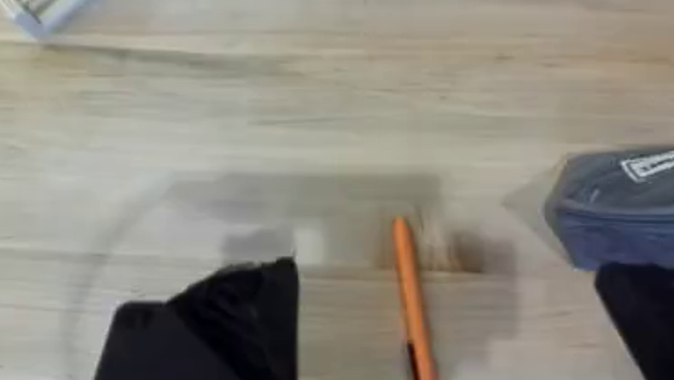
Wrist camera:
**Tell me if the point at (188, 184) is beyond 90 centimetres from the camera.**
Nope

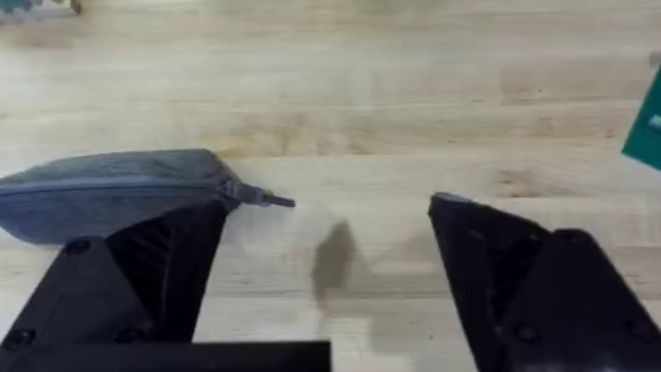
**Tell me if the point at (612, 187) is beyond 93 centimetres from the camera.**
Nope

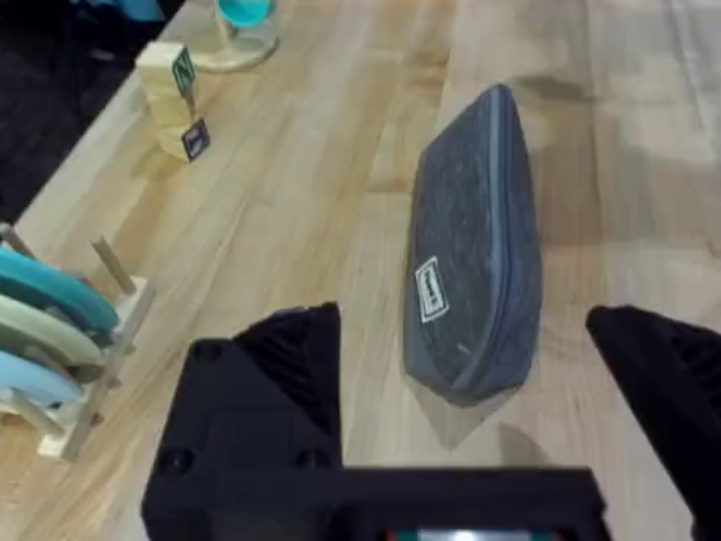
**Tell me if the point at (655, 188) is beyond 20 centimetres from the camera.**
Yep

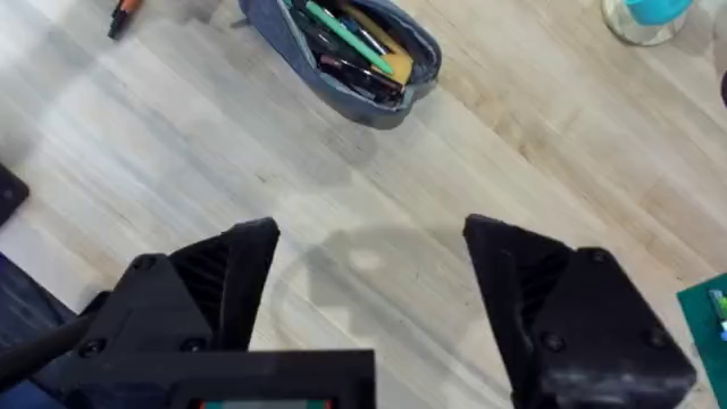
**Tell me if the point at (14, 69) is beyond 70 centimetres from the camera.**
Nope

